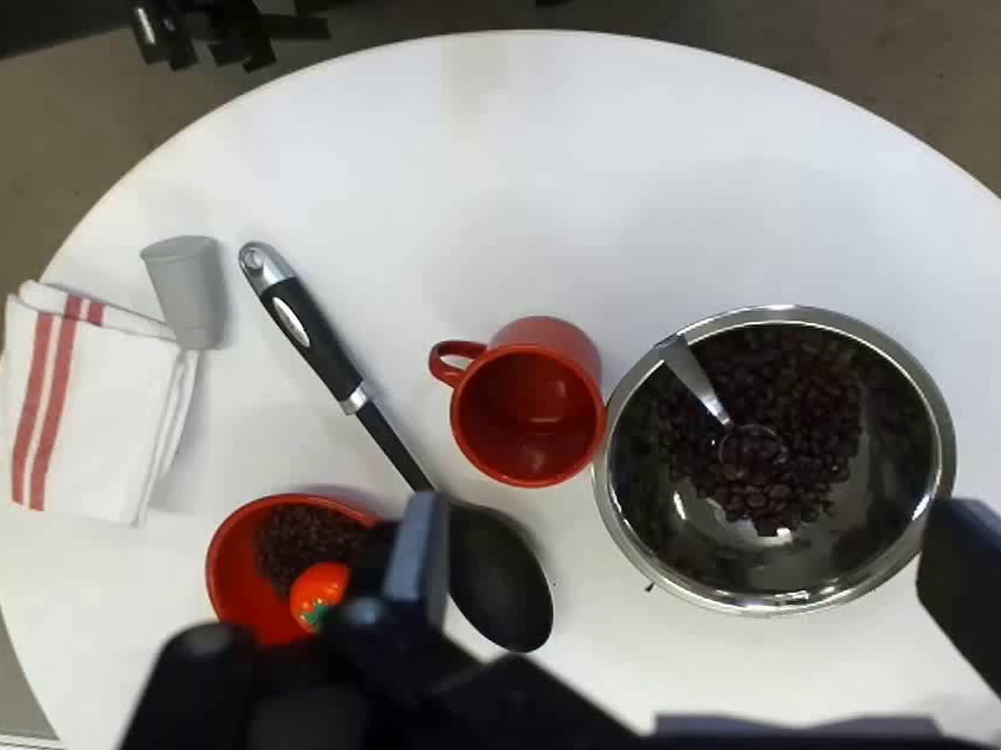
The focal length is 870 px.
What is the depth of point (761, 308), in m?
0.482
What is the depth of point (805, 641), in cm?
63.8
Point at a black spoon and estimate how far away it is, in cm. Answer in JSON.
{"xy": [498, 587], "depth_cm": 59.9}
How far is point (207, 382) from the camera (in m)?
0.622
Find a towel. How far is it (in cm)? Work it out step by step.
Location: (77, 415)
Edge pixels: (49, 510), (113, 305)
Span in pixels = sqrt((113 - 49)**2 + (510 - 305)**2) = 215 px
Actual span ~ 15.7 cm
Distance from the camera = focal length * actual span / span in pixels = 870 * 15.7 / 215 = 63.5 cm
